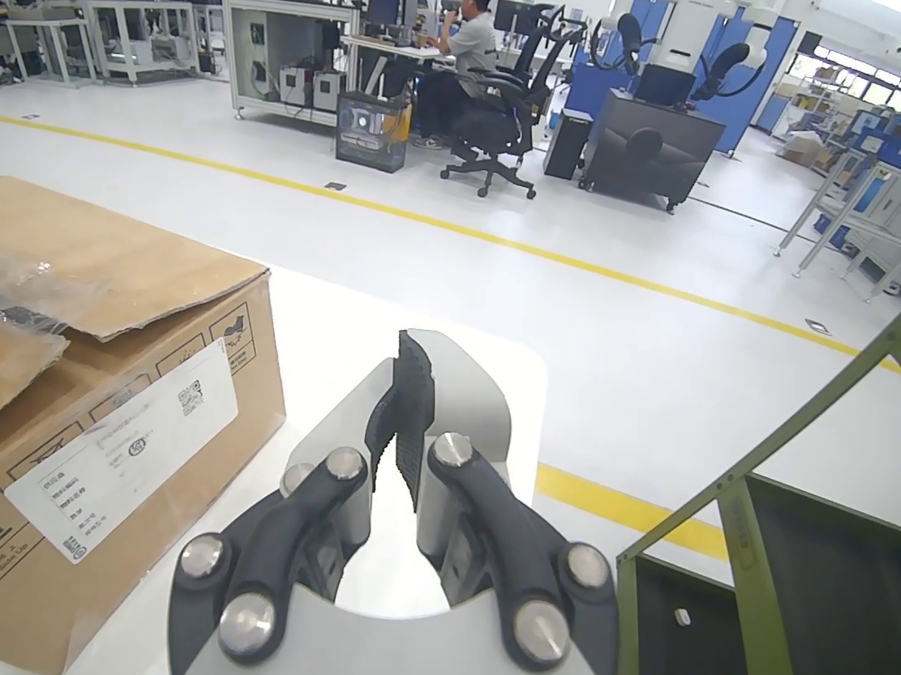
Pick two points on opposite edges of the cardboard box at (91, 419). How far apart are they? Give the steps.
True span ≈ 29.9 cm
Endpoints: (91, 205), (91, 638)
Span in the image = 638 − 205 = 433 px
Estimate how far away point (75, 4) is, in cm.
328.4
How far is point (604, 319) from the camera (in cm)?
170.0
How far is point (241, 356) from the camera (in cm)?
26.5
